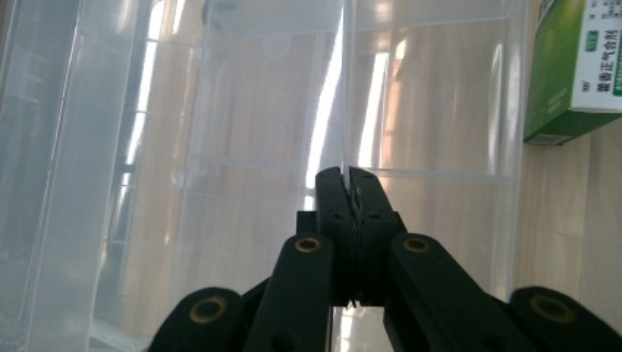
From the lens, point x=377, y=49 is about 30.4 cm away.
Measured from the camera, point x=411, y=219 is 28.1 cm away.
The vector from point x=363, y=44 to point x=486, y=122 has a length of 13.4 cm.
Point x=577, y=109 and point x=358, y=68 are 18.3 cm apart.
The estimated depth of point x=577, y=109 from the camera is 16.8 cm.
